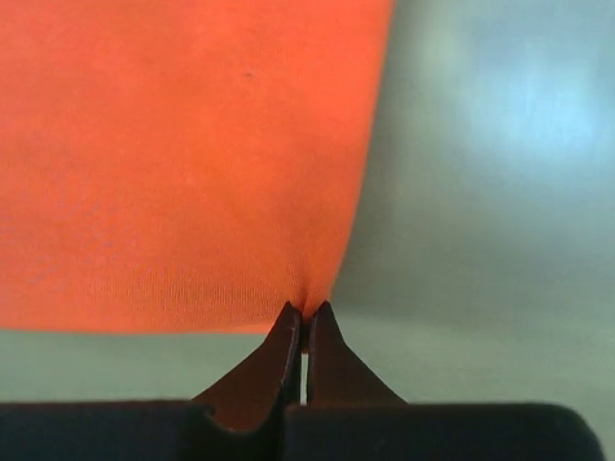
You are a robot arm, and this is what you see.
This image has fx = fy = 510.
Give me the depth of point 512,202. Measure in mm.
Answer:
131 millimeters, roughly.
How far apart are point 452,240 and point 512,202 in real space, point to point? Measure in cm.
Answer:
I'd say 1.9 centimeters.
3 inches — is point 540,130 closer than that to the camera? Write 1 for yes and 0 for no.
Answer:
0
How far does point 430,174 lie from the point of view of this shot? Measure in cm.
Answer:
Around 12.9 centimeters.
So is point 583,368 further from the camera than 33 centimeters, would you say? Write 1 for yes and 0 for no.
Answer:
0
